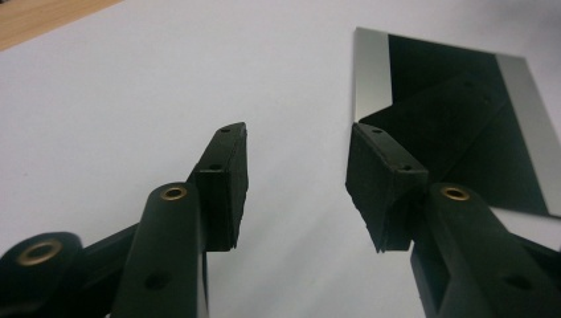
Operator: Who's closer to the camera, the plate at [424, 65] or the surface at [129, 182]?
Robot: It looks like the surface at [129, 182] is nearer.
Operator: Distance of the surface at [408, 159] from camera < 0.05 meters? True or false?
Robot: False.
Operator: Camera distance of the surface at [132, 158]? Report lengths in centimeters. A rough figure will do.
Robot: That's 18 centimeters.
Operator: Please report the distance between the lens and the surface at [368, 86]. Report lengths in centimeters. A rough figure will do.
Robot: Maybe 23 centimeters.
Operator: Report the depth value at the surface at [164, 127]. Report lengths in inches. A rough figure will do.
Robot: About 8 inches from the camera.
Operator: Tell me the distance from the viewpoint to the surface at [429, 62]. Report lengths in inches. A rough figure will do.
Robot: I'd estimate 10 inches.
